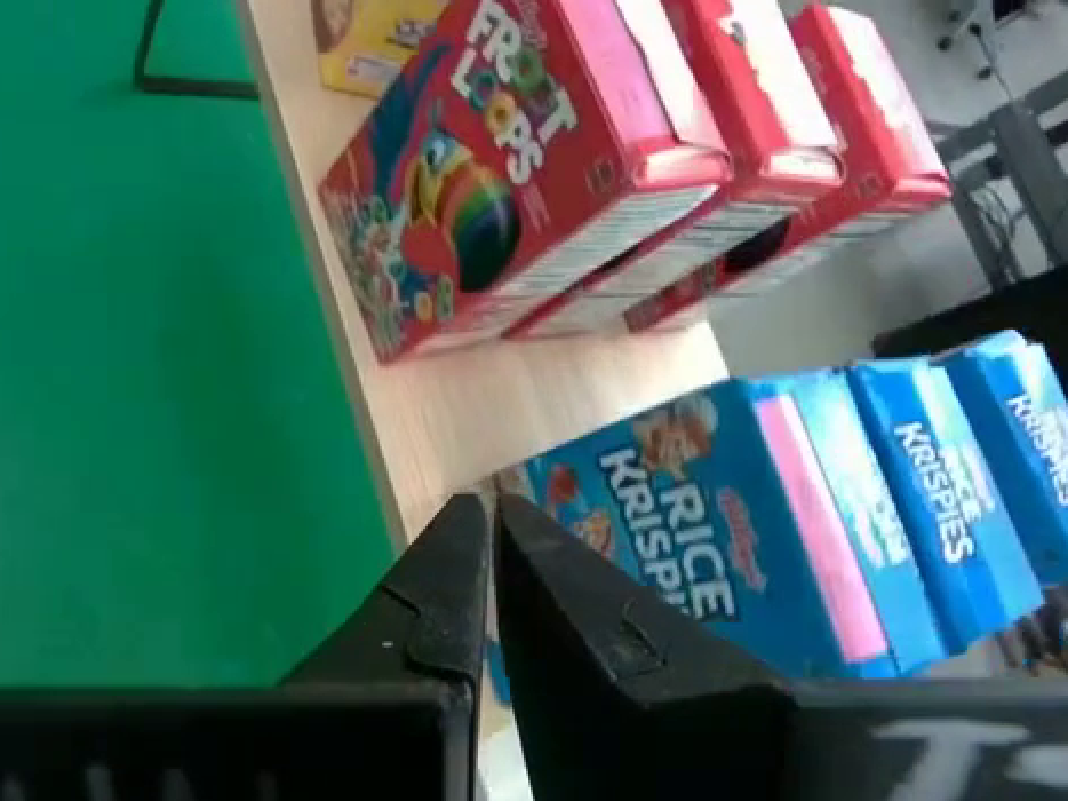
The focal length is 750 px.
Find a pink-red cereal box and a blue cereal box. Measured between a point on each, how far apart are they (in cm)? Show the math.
Pink-red cereal box: at (897, 186), depth ≈ 23.7 cm
Blue cereal box: at (982, 587), depth ≈ 17.4 cm
Offset across the image ≈ 11.4 cm
Depth offset = 23.7 − 17.4 = 6.3 cm
Total distance = √(offset across the image² + depth offset²) = √(11.4² + 6.3²) = 13.0 cm
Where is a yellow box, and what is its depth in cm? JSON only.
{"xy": [362, 53], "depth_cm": 26.9}
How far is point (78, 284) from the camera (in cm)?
36.1
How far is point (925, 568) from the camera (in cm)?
17.4
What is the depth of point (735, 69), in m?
0.20
